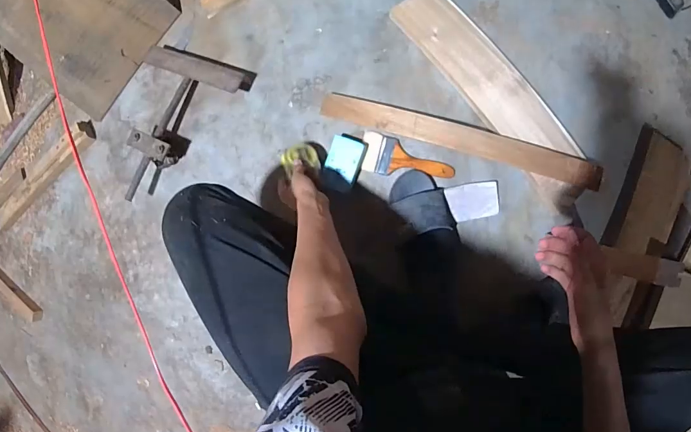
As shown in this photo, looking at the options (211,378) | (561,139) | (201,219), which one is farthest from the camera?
(211,378)

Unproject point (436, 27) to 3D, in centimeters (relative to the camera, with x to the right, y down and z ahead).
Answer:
(18.6, -37.1, 71.4)

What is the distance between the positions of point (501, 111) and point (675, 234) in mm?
520

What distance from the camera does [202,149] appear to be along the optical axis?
31.59 inches

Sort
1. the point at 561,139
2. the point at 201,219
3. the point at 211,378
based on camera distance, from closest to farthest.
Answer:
1. the point at 201,219
2. the point at 561,139
3. the point at 211,378

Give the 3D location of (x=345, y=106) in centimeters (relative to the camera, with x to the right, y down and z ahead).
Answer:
(0.1, -21.0, 74.5)

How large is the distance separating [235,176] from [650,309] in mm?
928

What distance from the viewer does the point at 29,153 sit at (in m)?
0.873

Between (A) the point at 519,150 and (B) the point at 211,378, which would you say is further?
(B) the point at 211,378

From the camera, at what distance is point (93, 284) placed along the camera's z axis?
860mm

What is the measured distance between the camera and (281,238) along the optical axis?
0.524 meters

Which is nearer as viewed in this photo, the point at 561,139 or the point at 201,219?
the point at 201,219

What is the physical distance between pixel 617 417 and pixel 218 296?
0.491 metres

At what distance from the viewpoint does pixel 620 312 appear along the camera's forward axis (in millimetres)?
671

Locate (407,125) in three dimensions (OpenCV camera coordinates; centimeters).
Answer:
(11.9, -17.0, 73.0)

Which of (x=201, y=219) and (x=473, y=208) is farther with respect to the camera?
(x=473, y=208)

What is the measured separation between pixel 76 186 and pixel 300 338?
828mm

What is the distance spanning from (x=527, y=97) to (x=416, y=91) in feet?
0.741

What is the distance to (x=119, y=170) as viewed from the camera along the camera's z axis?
2.727 feet

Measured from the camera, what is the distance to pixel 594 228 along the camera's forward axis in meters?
0.711

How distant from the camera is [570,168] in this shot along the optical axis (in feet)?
2.132

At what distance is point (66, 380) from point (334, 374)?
1.033 meters

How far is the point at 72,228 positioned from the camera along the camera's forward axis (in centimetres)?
85.7
